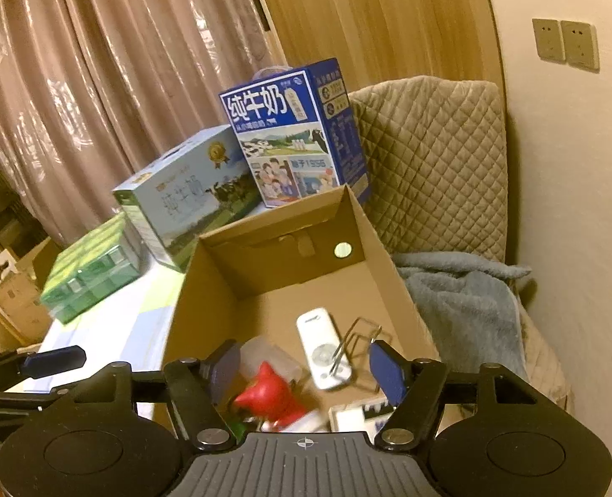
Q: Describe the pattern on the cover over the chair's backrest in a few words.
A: quilted diamond pattern
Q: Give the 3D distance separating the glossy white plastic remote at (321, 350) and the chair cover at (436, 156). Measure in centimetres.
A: Around 49.3 cm.
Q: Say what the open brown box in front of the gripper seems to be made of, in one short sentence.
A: It seems to be made of cardboard.
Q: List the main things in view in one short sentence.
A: There is an open box holding a white remote, a red object and other small items, along with several printed cartons, a covered chair, a grey cloth, a curtain and wall sockets.
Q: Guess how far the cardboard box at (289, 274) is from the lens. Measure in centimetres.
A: Around 45.6 cm.
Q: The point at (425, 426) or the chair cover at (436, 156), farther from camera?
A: The chair cover at (436, 156).
